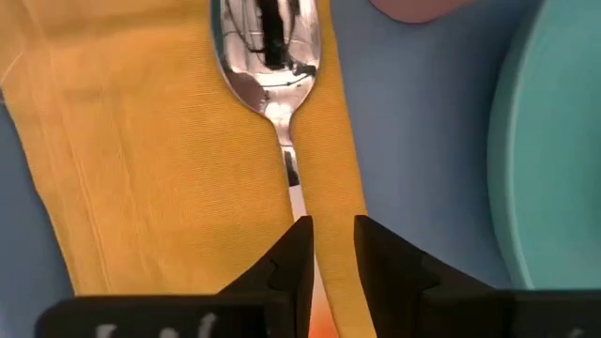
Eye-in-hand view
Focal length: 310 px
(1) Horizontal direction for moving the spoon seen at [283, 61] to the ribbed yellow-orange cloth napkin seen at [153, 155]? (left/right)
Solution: Left
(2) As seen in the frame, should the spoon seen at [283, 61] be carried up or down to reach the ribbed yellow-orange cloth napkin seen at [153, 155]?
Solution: Down
